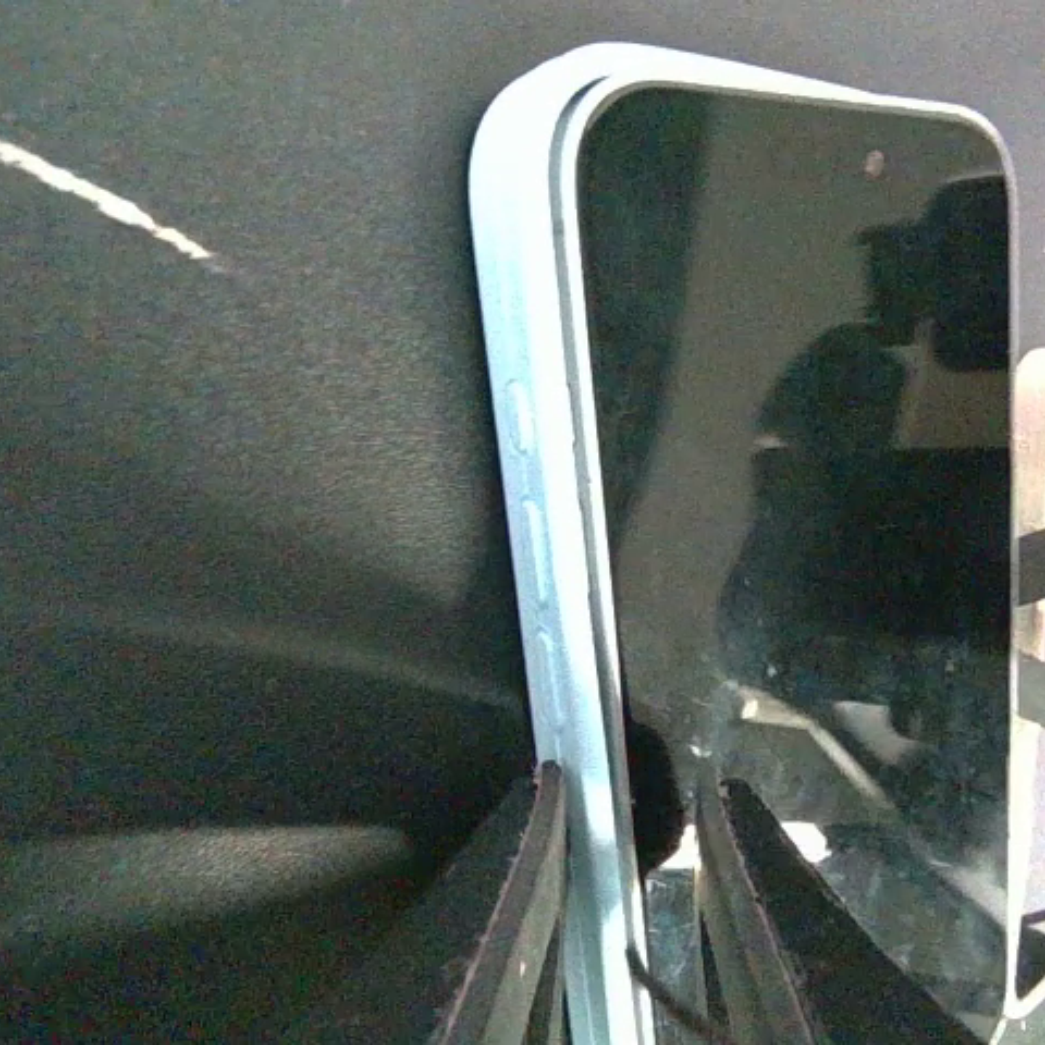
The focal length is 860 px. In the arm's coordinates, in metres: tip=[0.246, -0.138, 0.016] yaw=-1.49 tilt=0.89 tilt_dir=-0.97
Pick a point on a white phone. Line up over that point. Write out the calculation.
White phone: at (745, 271)
Going straight down, the gripper lands at: (621, 820)
Offset right in the picture ≈ 0.015 m
Offset up in the picture ≈ 0.064 m
Picture right, in the arm's axes = (cos(yaw), sin(yaw)) = (cos(-1.49), sin(-1.49)) = (0.081, -0.997)
Picture up, in the arm's axes = (-sin(yaw), cos(yaw)) = (0.997, 0.081)
Move = offset right · picture right + offset up · picture up = 0.015 · (0.081, -0.997) + 0.064 · (0.997, 0.081) = (0.065, -0.010) m
New position = tip + move = (0.246, -0.138) + (0.065, -0.010) = (0.311, -0.148) m
Distance to move = √(0.065² + (-0.010)²) = 0.066 m
Lined up already (within 0.02 m)? 0.066 ≥ 0.02, so no
